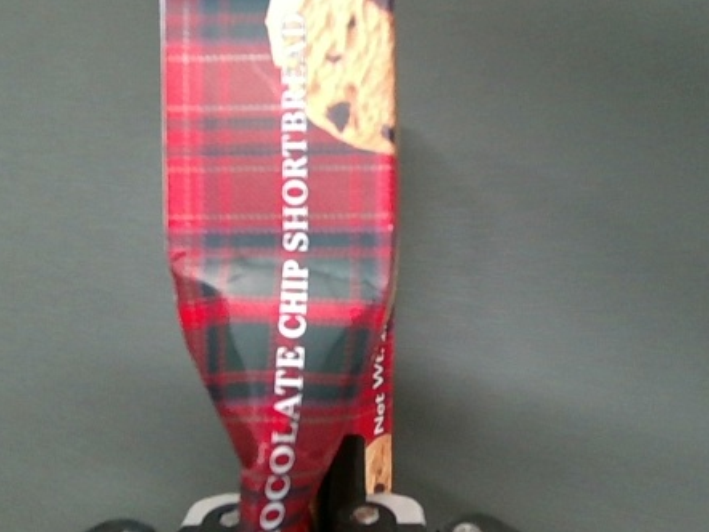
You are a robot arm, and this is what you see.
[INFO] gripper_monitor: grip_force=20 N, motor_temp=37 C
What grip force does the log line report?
The log line reports a grip force of 20 N.
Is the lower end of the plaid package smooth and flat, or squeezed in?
The lower end of the package is squeezed in and tapers to a narrow part.
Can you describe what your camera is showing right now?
A red plaid package of chocolate chip shortbread is in front of me, with its lower end narrowing down between the parts of my gripper. A cookie is pictured near the top of the package, and the background is a plain grey surface.
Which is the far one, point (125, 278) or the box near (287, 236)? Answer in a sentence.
Looking at point (125, 278) and the box near (287, 236), the one further back is point (125, 278).
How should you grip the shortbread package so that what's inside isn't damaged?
I should hold it gently but securely and avoid squeezing hard, since shortbread crumbles easily.
